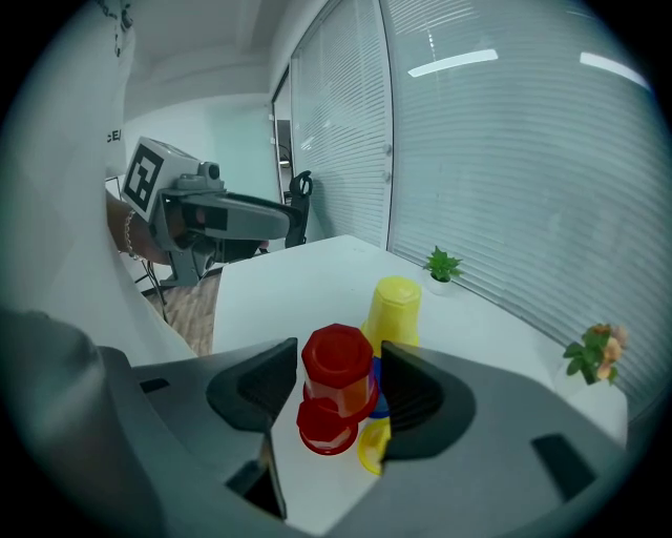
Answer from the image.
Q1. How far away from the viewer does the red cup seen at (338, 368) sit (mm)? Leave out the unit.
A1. 71

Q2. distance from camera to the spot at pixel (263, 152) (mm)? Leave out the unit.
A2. 1740

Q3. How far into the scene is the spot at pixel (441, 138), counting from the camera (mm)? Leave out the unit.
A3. 314

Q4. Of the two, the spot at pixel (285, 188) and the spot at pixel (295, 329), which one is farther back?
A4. spot at pixel (285, 188)

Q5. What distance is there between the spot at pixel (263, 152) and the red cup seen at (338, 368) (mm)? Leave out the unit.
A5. 2489

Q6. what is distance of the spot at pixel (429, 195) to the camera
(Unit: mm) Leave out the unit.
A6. 411

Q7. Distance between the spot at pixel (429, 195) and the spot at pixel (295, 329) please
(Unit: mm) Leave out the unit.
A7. 502

